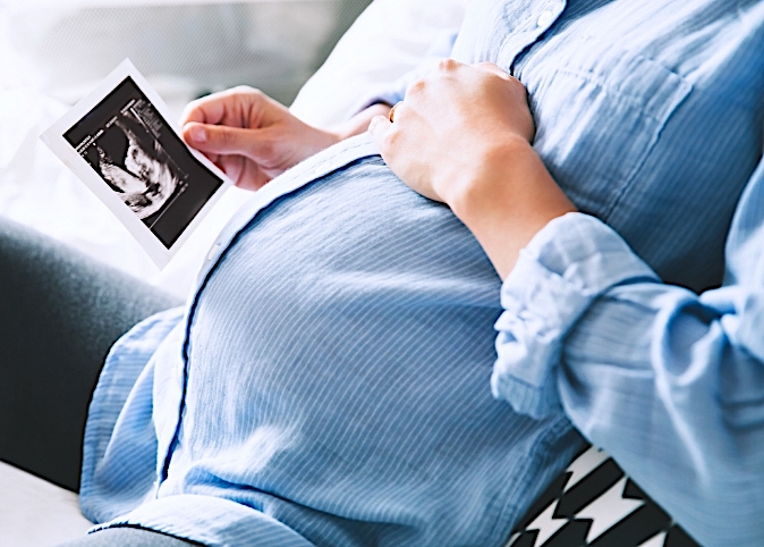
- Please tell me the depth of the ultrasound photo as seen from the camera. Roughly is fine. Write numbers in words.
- seventy-seven centimetres
